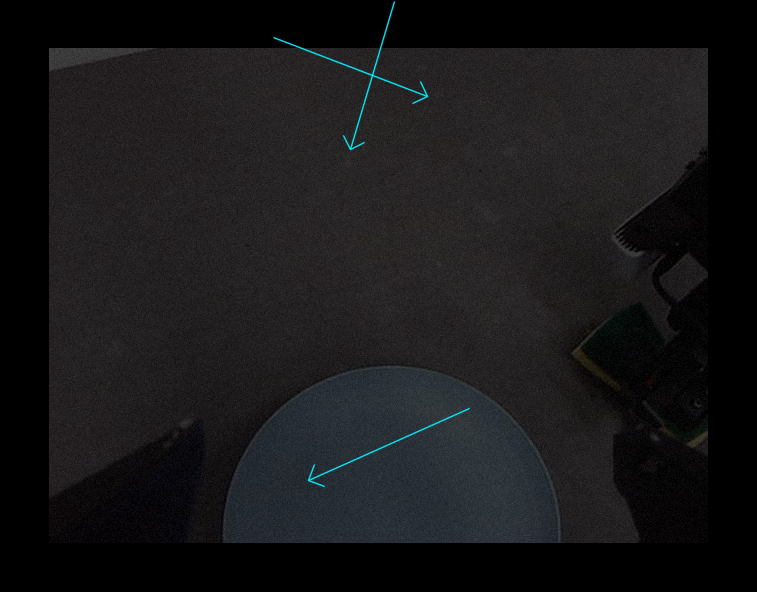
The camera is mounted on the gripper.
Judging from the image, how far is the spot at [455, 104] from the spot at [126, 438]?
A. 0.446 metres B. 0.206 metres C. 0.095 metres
A. 0.446 metres
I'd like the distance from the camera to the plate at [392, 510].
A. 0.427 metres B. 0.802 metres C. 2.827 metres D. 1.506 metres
A. 0.427 metres
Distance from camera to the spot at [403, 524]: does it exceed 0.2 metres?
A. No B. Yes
B. Yes
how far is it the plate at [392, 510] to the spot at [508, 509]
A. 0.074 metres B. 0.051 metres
A. 0.074 metres
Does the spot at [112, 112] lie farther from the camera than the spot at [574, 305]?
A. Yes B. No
A. Yes
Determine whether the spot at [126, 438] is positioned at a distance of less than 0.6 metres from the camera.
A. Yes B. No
A. Yes
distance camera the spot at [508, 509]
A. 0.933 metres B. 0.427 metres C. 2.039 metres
B. 0.427 metres
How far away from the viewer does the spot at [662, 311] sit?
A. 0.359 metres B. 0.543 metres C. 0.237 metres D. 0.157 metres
B. 0.543 metres
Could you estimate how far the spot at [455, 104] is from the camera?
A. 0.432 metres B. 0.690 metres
B. 0.690 metres
